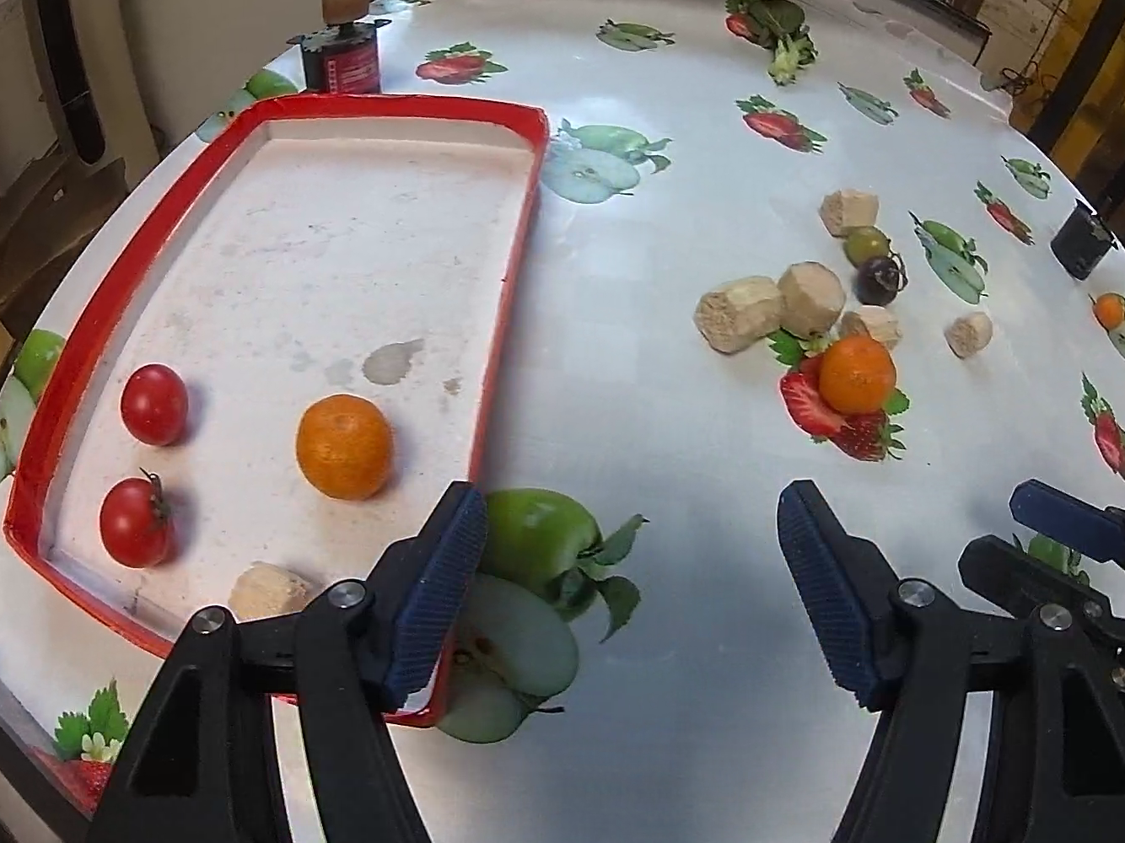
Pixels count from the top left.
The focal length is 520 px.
> Estimate the small beige chunk @ (739, 313)'s real width, not how big it looks in the image. Use m. Number only.
0.028
> How much does the small beige chunk @ (739, 313) measure along its longest side, in m? Number only.
0.041
> The small beige chunk @ (739, 313) or the orange @ (345, 442), farther from camera?
small beige chunk
> How much distance lies between the small beige chunk @ (739, 313) and the orange @ (345, 442), point to point, in m? Number only.
0.160
